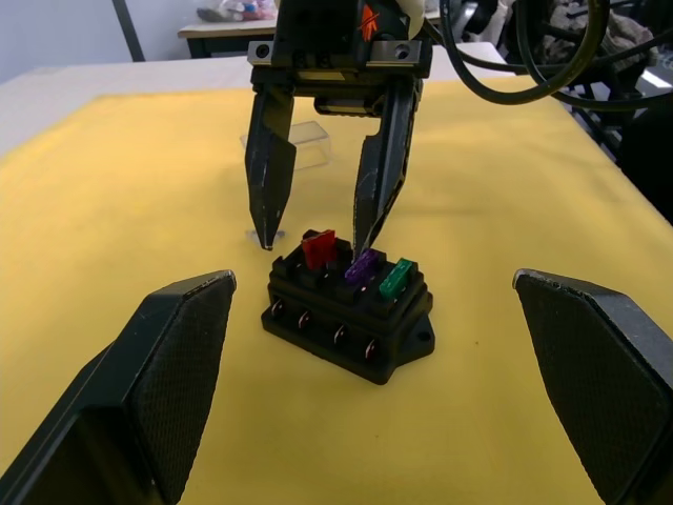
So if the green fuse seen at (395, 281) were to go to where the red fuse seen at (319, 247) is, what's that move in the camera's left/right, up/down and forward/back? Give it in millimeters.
31 mm left; 14 mm up; 14 mm forward
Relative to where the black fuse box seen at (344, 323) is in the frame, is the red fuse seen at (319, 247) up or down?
Up
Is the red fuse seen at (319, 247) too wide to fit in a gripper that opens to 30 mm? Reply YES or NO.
NO
